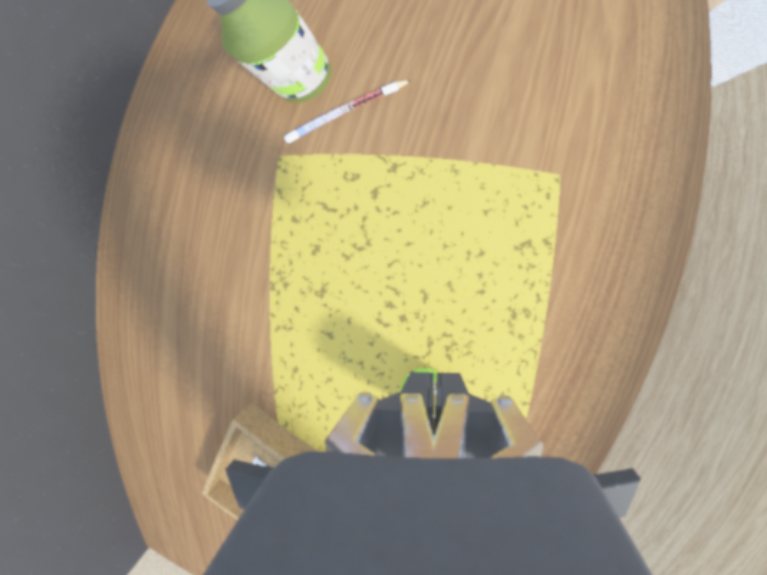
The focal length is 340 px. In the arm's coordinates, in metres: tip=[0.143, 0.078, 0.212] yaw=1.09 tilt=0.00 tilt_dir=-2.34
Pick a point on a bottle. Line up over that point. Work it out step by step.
Bottle: pixel (270, 39)
Where the gripper would land: (437, 300)
Gap right in the picture ≈ -0.130 m
Gap up in the picture ≈ 0.223 m
Picture right, in the arm's axes = (cos(yaw), sin(yaw)) = (cos(1.09), sin(1.09)) = (0.462, 0.887)
Picture up, in the arm's axes = (-sin(yaw), cos(yaw)) = (-0.887, 0.462)
Move = gap right × picture right + gap up × picture up = -0.130 × (0.462, 0.887) + 0.223 × (-0.887, 0.462) = (-0.258, -0.012) m
New position = tip + move = (0.143, 0.078) + (-0.258, -0.012) = (-0.115, 0.066) m
Length of the move = √((-0.258)² + (-0.012)²) = 0.258 m
Lined up before moving (within 0.02 m)? 0.258 ≥ 0.02, so no
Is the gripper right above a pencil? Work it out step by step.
Pencil: pixel (345, 109)
Where the gripper would land: (437, 300)
Gap right in the picture ≈ -0.096 m
Gap up in the picture ≈ 0.197 m
Picture right, in the arm's axes = (cos(yaw), sin(yaw)) = (cos(1.09), sin(1.09)) = (0.462, 0.887)
Picture up, in the arm's axes = (-sin(yaw), cos(yaw)) = (-0.887, 0.462)
Move = gap right × picture right + gap up × picture up = -0.096 × (0.462, 0.887) + 0.197 × (-0.887, 0.462) = (-0.219, 0.006) m
New position = tip + move = (0.143, 0.078) + (-0.219, 0.006) = (-0.076, 0.084) m
Length of the move = √((-0.219)² + 0.006²) = 0.219 m
Lined up (within 0.02 m)? 0.219 ≥ 0.02, so no
